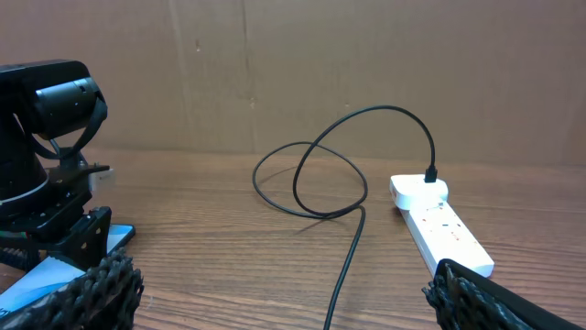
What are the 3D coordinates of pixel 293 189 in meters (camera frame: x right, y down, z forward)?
(0.005, 0.042, 0.487)

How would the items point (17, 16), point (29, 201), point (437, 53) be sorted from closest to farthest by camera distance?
point (29, 201)
point (437, 53)
point (17, 16)

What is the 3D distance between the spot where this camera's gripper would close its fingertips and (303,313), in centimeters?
22.9

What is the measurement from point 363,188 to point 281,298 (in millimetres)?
258

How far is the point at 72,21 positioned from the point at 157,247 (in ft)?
1.730

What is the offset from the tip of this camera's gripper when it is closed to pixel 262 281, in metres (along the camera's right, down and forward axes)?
(-0.031, 0.096, 0.234)

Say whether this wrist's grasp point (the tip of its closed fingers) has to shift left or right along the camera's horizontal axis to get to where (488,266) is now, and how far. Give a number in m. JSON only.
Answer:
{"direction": "right", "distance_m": 0.211}

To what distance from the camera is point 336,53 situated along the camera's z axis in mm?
547

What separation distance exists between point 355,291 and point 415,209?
148 mm

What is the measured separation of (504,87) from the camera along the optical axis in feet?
1.732

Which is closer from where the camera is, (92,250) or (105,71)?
(92,250)

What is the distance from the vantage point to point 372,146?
612mm

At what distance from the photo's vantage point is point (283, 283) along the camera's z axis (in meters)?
0.327

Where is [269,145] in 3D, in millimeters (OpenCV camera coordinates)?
(-45, -40, 646)

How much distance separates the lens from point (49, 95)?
25.5cm

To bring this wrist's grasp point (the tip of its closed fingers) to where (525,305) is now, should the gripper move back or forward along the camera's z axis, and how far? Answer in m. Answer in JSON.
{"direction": "back", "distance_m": 0.031}

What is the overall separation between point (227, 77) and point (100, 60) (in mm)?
283

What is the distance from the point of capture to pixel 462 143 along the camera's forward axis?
0.581 meters

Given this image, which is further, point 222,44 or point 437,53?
point 222,44

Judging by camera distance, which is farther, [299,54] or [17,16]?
[17,16]

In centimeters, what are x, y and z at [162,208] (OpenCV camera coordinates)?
(-20.1, 7.0, 46.5)

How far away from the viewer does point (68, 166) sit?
305 mm

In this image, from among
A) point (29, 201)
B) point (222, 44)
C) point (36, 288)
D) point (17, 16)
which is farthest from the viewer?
point (17, 16)

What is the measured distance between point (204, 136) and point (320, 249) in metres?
0.403

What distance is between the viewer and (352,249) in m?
0.369

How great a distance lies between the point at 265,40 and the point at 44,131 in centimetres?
40.0

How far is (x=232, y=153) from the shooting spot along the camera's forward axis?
65.8 cm
